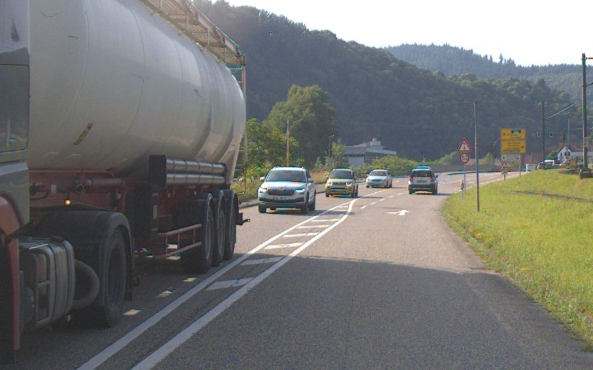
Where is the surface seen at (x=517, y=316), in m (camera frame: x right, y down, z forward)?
(2.40, 1.36, 11.36)

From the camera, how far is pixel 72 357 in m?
8.72

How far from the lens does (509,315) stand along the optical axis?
1139 cm

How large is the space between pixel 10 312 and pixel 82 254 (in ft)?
6.32

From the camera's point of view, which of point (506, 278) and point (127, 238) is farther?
point (506, 278)

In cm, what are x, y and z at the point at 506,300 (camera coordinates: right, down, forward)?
(255, 134, 1268)

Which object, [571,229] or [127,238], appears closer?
[127,238]

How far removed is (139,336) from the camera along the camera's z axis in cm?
980

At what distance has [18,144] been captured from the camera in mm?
7759

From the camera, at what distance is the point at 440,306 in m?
12.0

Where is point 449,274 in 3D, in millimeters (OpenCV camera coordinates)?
(2342, 1309, 15984)

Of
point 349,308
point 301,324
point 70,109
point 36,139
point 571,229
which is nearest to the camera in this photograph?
point 36,139

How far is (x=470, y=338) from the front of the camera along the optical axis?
9836 millimetres

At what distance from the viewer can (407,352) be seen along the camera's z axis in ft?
29.7

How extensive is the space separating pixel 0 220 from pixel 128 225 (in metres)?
3.85

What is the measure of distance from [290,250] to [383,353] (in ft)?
38.6

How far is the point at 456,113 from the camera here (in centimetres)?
5816

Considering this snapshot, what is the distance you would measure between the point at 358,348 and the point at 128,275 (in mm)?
3152

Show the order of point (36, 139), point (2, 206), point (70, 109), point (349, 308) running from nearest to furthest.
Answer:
point (2, 206)
point (36, 139)
point (70, 109)
point (349, 308)

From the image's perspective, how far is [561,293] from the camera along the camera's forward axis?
12.2 meters

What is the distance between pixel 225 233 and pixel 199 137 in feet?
9.04

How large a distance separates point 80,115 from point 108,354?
94.9 inches

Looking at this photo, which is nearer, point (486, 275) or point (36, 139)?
point (36, 139)
